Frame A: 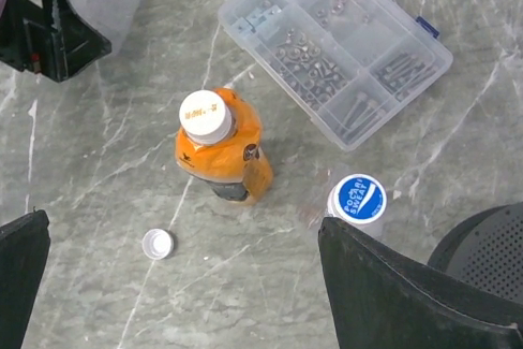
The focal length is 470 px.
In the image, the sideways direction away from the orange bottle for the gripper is left.
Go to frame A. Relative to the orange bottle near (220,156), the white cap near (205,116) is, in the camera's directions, 0.010 meters left, 0.024 meters up and 0.021 meters back.
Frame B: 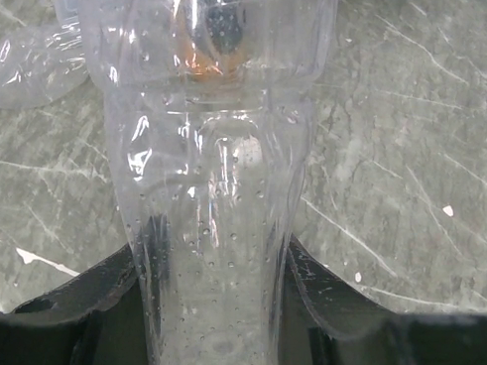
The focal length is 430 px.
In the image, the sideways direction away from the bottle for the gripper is right.
